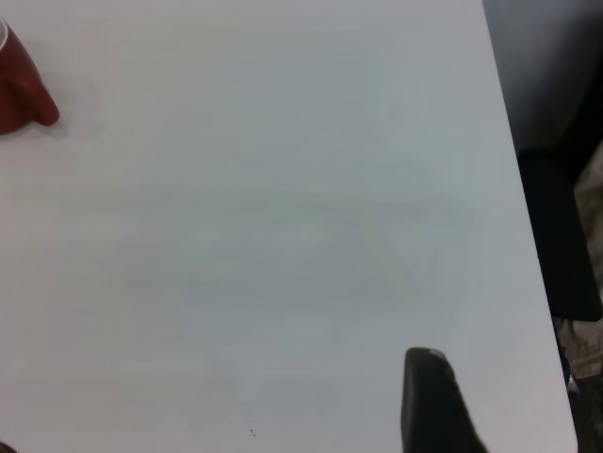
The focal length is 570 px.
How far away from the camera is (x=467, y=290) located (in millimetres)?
470

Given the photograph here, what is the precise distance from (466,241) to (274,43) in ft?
0.934

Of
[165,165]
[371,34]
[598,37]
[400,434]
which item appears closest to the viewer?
[400,434]

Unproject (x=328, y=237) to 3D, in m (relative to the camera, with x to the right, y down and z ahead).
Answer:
(0.027, 0.005, 0.491)

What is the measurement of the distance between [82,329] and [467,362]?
0.299 meters

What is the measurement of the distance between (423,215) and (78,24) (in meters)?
0.410

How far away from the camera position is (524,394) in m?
0.431

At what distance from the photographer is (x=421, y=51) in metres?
0.596

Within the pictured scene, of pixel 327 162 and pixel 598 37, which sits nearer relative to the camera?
pixel 327 162

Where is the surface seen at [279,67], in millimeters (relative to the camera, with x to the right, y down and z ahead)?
(-18, -166, 583)

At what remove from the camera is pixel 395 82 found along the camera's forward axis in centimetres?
57.5

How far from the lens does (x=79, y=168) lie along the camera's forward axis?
1.709 feet

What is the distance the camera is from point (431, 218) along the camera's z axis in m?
0.502

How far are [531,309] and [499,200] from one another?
102 millimetres

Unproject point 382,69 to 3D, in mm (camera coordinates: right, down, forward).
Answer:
(86, -164, 583)

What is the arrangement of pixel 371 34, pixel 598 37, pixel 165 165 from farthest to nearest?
pixel 598 37 → pixel 371 34 → pixel 165 165

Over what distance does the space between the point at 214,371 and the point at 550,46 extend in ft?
2.503

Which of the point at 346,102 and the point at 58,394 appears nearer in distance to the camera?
the point at 58,394

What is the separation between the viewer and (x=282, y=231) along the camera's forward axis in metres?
0.493

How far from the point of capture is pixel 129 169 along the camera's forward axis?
0.521 meters

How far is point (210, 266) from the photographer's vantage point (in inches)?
18.77

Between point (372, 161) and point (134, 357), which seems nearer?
point (134, 357)

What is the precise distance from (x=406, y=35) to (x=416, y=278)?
27.9 cm
